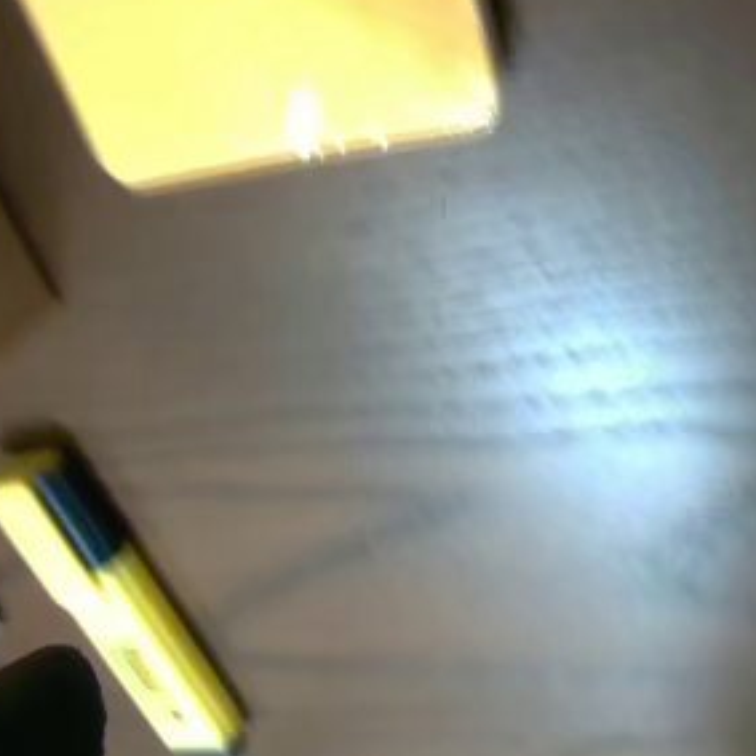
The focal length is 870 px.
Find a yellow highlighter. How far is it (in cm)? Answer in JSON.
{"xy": [44, 495], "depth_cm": 21.5}
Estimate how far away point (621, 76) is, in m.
0.149
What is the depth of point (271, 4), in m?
0.141
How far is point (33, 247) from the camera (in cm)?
19.1
